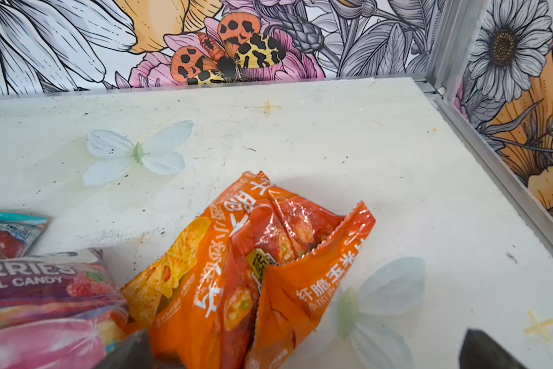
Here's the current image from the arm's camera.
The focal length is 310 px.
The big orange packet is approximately 101mm in width.
